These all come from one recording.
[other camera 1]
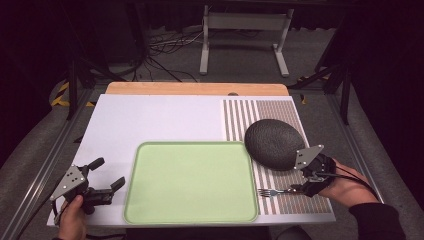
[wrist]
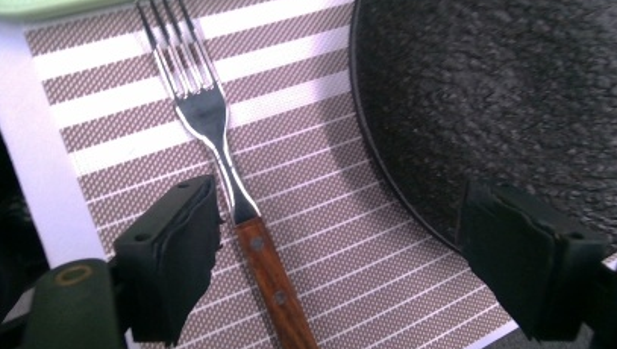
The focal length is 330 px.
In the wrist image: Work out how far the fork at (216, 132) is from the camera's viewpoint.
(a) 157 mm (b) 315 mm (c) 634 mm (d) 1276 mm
(a) 157 mm
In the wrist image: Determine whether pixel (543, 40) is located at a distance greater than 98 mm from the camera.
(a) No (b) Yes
(b) Yes
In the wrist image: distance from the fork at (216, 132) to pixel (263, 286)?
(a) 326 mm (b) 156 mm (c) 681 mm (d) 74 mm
(d) 74 mm
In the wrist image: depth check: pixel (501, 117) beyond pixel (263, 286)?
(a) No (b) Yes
(b) Yes
